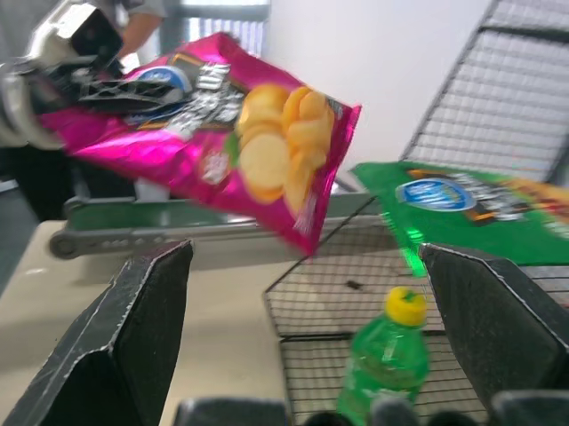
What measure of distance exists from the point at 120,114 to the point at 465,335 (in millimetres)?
238

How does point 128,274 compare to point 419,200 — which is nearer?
point 128,274

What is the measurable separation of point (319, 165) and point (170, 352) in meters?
0.18

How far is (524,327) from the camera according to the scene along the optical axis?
6.3 centimetres

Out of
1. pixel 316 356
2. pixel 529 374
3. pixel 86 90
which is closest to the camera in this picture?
pixel 529 374

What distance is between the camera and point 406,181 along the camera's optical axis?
0.28 meters

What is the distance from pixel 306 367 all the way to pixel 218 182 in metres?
0.24

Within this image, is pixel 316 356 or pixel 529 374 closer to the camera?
pixel 529 374

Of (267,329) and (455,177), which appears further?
(267,329)

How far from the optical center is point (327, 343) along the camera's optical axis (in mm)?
402

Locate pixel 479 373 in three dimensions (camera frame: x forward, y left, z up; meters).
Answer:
(0.075, -0.043, -0.035)

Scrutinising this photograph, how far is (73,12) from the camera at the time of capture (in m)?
0.26

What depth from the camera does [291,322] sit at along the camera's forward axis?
42.4 cm

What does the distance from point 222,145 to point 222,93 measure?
0.04 m

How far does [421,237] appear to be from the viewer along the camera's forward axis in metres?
0.21

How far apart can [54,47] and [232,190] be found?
17.4 centimetres

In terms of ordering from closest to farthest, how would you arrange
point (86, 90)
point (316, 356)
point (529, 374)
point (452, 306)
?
point (529, 374)
point (452, 306)
point (86, 90)
point (316, 356)

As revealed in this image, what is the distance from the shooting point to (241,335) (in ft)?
1.31

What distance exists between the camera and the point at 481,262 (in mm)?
77

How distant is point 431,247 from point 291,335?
33.4 centimetres

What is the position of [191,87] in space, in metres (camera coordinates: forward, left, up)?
(0.245, 0.063, 0.089)

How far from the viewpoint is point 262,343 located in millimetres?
391

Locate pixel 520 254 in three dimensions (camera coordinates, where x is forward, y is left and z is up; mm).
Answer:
(213, -146, -25)
